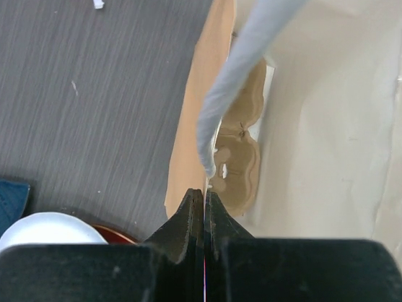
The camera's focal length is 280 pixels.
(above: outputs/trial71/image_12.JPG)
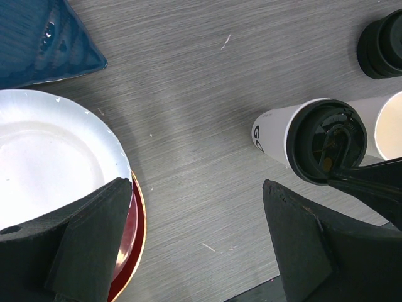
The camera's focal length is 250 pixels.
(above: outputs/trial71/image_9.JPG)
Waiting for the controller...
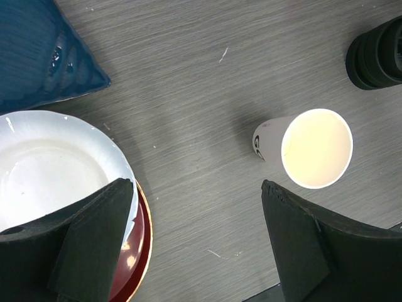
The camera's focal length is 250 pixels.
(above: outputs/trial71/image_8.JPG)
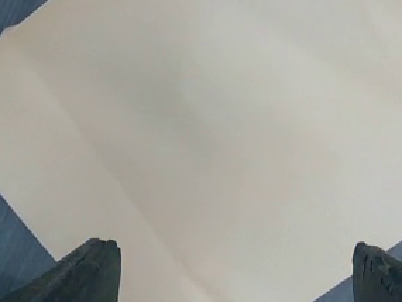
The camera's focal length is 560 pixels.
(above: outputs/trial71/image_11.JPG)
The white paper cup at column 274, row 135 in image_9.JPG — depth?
approximately 27.3 centimetres
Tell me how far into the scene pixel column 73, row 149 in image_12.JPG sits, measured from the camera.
approximately 43.6 centimetres
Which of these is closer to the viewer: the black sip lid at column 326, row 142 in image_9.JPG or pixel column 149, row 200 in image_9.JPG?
the black sip lid at column 326, row 142 in image_9.JPG
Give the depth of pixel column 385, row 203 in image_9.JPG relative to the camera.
approximately 17.0 centimetres
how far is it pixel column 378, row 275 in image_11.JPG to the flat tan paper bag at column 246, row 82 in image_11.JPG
approximately 18.0 centimetres
